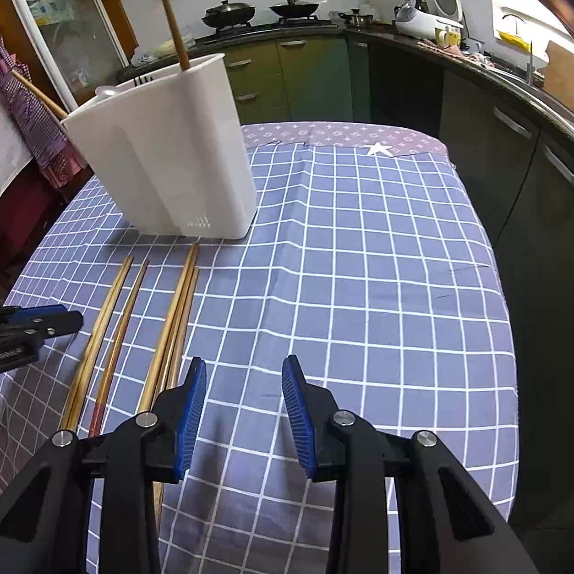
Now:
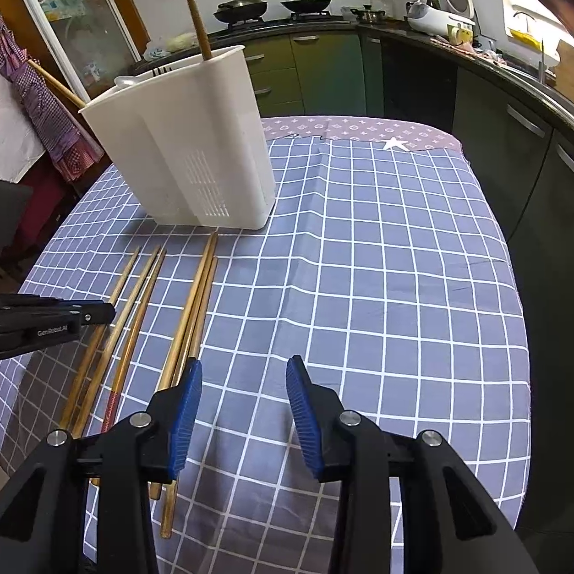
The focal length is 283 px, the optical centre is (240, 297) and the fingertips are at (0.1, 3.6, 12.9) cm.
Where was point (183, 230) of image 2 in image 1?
[166, 240]
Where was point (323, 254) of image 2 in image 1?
[304, 264]
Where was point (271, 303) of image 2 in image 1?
[252, 314]
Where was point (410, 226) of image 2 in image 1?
[393, 233]
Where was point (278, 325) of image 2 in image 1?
[258, 336]
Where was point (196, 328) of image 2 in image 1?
[177, 339]
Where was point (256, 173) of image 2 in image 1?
[235, 183]
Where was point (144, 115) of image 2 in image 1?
[125, 126]
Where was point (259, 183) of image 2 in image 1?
[239, 193]
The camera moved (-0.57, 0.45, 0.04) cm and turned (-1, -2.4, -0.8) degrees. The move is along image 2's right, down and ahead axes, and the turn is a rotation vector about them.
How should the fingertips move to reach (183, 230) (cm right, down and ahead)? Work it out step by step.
Match in image 1: (166, 240)
Lens distortion: small
With the camera's turn undone = (166, 240) rotated by (1, 2.4, 0.8) degrees = (179, 234)
Disparity in x = 179 − 183 = -4 px, too small to triangulate
Estimated depth ≈ 28.7 cm
Right of the camera ≈ -6.0 cm
Down from the camera ≈ -7.1 cm
Offset = (right, down, depth) − fingertips = (-6.0, -7.1, 28.7) − (0.1, 3.6, 12.9) = (-6.1, -10.7, 15.8) cm
Between the fingers? no
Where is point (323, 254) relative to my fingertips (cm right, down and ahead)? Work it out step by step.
Match in image 1: (304, 264)
Lens distortion: small
With the camera's turn undone = (304, 264) rotated by (1, 2.4, 0.8) degrees = (317, 260)
Disparity in x = 317 − 323 = -6 px, too small to triangulate
Estimated depth ≈ 22.4 cm
Right of the camera ≈ 6.8 cm
Down from the camera ≈ -3.5 cm
Offset = (right, down, depth) − fingertips = (6.8, -3.5, 22.4) − (0.1, 3.6, 12.9) = (6.7, -7.1, 9.5) cm
Between the fingers? no
